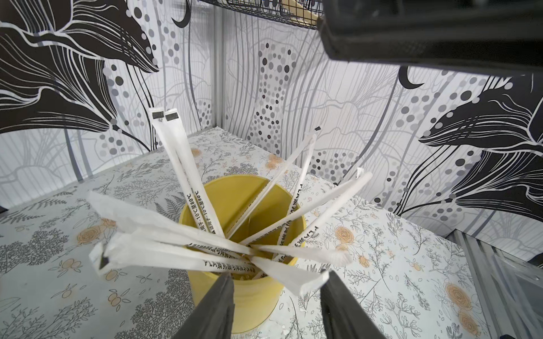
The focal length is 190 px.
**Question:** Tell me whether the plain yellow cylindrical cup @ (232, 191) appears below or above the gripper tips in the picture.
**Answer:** above

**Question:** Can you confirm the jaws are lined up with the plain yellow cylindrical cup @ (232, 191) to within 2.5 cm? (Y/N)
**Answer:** N

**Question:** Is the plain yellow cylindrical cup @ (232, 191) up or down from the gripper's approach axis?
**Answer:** down

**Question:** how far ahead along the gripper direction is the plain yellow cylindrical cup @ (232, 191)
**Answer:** 12.4 cm

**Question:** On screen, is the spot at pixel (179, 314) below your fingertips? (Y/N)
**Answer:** Y

